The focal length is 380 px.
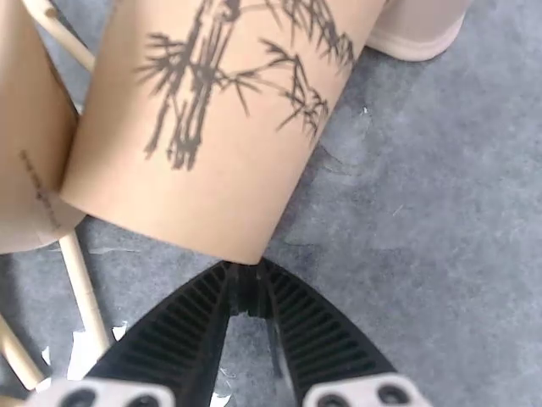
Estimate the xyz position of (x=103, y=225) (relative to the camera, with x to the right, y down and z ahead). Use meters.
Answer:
(-0.064, 0.008, 0.139)

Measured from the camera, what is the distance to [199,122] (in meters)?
0.09

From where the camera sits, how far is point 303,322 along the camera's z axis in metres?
0.10

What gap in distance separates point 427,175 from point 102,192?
111 mm

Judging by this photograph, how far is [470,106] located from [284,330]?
113 millimetres

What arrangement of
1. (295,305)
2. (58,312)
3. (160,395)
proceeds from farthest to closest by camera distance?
1. (58,312)
2. (295,305)
3. (160,395)

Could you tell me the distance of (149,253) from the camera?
138 mm

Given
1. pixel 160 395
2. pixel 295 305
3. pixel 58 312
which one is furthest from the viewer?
pixel 58 312

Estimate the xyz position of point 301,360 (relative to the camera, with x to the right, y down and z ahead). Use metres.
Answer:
(0.005, 0.035, 0.086)

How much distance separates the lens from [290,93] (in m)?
0.09

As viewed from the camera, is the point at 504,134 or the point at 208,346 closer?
the point at 208,346

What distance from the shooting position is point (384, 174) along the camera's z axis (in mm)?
144

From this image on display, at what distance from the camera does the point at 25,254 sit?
136 mm

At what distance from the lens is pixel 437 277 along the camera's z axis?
141 mm

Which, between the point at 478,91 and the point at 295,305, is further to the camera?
the point at 478,91

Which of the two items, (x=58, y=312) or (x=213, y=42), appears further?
(x=58, y=312)

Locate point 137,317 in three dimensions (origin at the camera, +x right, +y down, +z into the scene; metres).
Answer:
(-0.050, 0.040, 0.136)

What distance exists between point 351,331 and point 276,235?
0.05 m

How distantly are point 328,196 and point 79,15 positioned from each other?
0.384 ft

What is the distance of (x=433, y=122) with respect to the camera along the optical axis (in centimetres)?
14.6

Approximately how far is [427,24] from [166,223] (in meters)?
0.12

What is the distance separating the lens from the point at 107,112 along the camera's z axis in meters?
0.09

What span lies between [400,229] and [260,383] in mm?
75
